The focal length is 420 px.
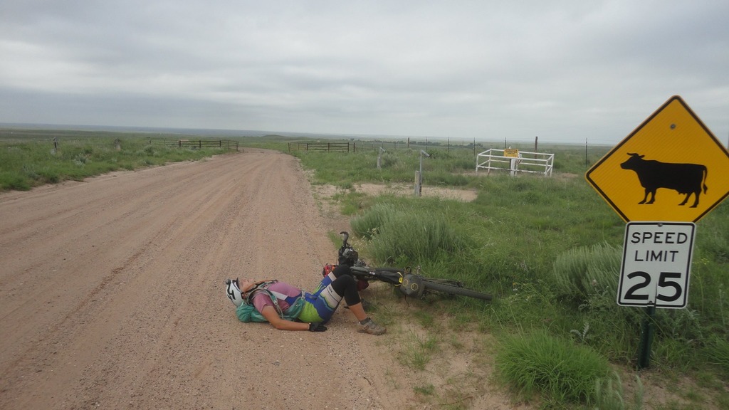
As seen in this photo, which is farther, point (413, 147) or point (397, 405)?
point (413, 147)

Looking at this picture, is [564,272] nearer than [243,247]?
Yes

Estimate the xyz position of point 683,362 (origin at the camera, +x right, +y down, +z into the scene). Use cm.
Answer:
(250, 123, 332)

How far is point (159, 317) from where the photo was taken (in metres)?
4.48

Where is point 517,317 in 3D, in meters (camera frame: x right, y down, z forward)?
(1.48, 1.09, 4.12)

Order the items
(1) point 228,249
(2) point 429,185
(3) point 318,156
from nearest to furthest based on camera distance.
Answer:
(1) point 228,249 → (2) point 429,185 → (3) point 318,156

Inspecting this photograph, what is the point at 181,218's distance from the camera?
923cm

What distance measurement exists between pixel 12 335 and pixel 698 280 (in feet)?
22.3

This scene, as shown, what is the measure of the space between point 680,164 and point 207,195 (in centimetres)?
1189

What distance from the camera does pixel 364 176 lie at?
17984 millimetres

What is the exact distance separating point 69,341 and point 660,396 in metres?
4.91

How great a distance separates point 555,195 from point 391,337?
31.2 ft

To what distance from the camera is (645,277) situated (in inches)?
121

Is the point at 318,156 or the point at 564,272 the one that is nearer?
the point at 564,272

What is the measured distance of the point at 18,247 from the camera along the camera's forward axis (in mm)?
6699

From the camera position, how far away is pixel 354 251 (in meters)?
4.68

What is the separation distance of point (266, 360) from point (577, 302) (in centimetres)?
313

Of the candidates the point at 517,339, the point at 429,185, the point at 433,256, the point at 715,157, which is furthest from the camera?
the point at 429,185

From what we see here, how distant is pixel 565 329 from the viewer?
3846 millimetres

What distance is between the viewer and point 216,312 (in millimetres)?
4656

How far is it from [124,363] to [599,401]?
144 inches

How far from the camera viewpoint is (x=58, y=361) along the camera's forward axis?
11.8 ft

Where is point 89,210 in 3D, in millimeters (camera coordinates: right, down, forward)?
(-6263, 122, 9672)
